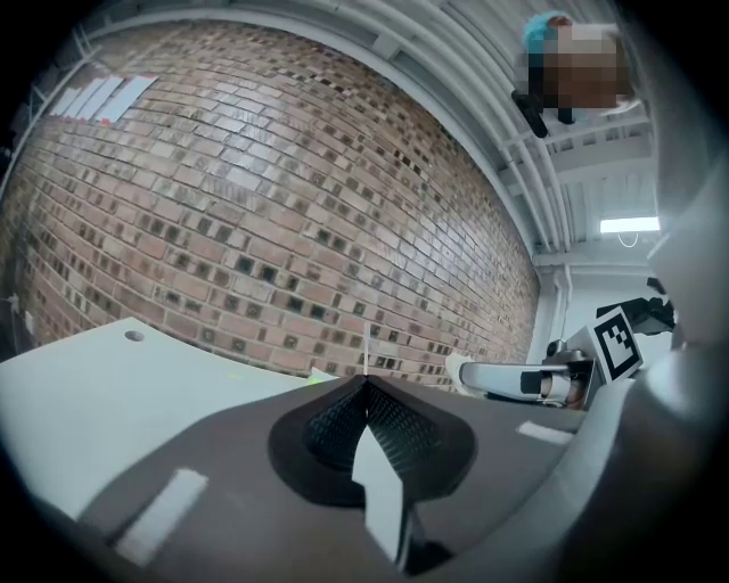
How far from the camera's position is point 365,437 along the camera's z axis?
0.33 metres

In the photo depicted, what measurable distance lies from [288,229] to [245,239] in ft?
0.44

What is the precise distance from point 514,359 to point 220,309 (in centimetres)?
262.7

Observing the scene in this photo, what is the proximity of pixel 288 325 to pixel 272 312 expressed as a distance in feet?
0.21

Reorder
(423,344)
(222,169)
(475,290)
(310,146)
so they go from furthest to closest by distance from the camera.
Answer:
(475,290)
(423,344)
(310,146)
(222,169)

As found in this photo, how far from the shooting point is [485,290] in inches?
41.44

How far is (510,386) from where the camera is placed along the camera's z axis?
11.2cm

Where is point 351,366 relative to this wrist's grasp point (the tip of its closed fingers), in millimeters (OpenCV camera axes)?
(-52, 234, 509)

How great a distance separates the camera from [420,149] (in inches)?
29.04

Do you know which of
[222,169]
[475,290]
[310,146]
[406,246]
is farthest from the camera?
[475,290]

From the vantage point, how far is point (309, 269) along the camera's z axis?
534 millimetres

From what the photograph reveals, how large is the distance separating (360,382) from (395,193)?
29.81 inches

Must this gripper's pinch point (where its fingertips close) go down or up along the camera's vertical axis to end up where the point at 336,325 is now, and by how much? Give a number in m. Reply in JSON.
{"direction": "down", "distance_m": 0.067}

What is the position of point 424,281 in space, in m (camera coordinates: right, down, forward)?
(0.281, -0.040, 0.761)

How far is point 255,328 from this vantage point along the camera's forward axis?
46.7 centimetres

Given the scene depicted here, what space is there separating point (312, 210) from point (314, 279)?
0.23 m

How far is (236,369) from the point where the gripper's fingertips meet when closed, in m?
0.49

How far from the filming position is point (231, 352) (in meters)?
0.43

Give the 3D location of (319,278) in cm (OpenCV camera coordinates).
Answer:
(-14.2, -3.9, 55.0)

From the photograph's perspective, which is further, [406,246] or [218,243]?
[406,246]

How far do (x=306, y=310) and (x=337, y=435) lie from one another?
1.624 feet

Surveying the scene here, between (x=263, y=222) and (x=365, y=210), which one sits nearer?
(x=263, y=222)

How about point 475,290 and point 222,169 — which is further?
point 475,290

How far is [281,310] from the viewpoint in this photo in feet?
1.65

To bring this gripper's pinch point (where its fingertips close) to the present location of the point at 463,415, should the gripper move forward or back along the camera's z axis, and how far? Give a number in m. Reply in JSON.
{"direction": "back", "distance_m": 0.054}

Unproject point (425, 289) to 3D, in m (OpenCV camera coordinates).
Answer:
(0.289, -0.003, 0.767)

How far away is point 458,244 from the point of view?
34.51 inches
